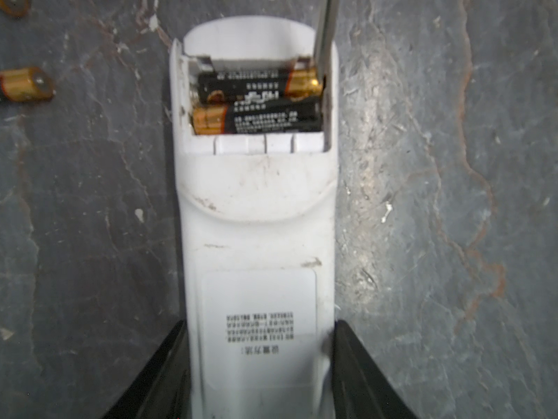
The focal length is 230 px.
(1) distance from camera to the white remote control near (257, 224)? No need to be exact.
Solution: Depth: 8 cm.
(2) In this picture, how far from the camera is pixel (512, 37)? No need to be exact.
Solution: I'd estimate 10 cm.
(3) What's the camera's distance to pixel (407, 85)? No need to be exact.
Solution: Pixel (407, 85) sits about 10 cm away.
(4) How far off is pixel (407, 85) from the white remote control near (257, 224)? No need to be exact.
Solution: Approximately 8 cm.
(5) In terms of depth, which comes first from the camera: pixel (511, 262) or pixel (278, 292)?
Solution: Pixel (278, 292).
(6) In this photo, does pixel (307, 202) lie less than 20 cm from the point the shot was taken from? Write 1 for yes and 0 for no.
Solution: 1
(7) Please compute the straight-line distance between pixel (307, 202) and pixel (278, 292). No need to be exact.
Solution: 3 cm
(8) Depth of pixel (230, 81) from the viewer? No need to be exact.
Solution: That's 8 cm.
